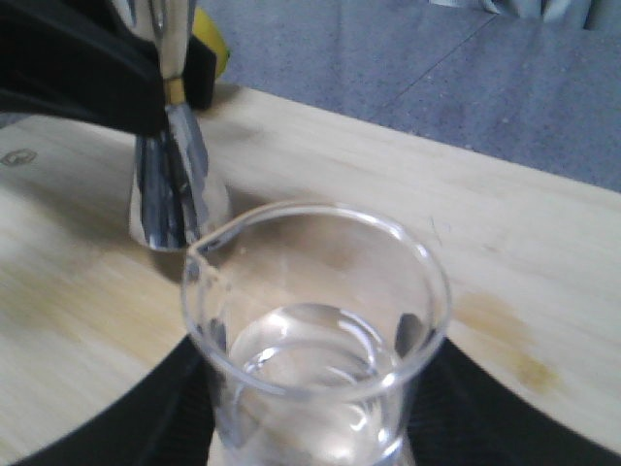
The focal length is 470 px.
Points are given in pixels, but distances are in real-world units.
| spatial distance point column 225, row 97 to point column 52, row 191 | 0.127 meters. |
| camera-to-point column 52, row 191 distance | 0.233 meters. |
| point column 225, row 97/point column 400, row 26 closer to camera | Point column 225, row 97. |
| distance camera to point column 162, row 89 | 0.146 meters. |
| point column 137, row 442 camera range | 0.067 meters. |
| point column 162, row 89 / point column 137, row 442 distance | 0.109 meters. |
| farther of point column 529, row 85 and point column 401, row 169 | Point column 529, row 85. |
